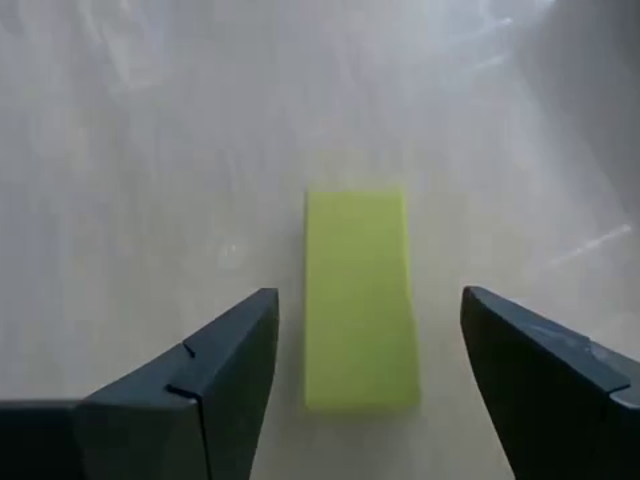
estimated 3D distance, the spot at pixel column 15, row 210 to the lime bar at column 359, row 296	12 cm
the lime bar at column 359, row 296 depth value	12 cm
farther target (the spot at pixel column 550, row 84, the spot at pixel column 623, row 259)	the spot at pixel column 550, row 84
less depth (the spot at pixel column 15, row 210 vs the spot at pixel column 160, row 26)	the spot at pixel column 15, row 210
range to the spot at pixel column 272, row 43	17 cm
